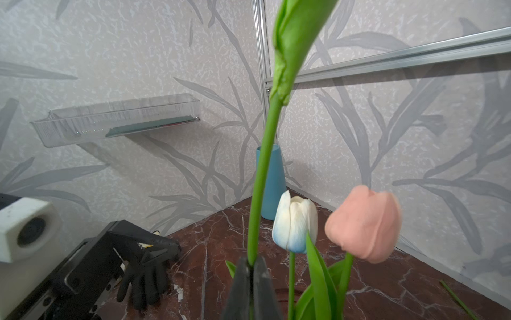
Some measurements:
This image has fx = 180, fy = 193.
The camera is 377 millimetres above the table.
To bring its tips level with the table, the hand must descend 297 millimetres.
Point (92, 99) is 415 millimetres above the table.
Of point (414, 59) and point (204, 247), point (414, 59) is higher.
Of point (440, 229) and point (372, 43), point (440, 229) is lower.
